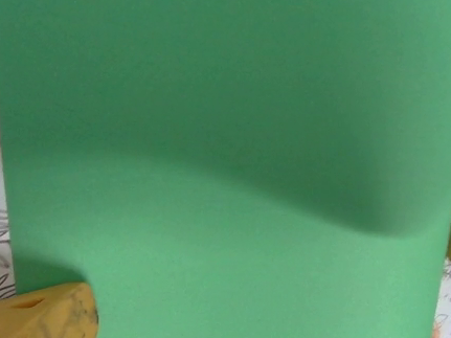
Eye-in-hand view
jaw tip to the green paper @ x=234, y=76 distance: 2.1 inches
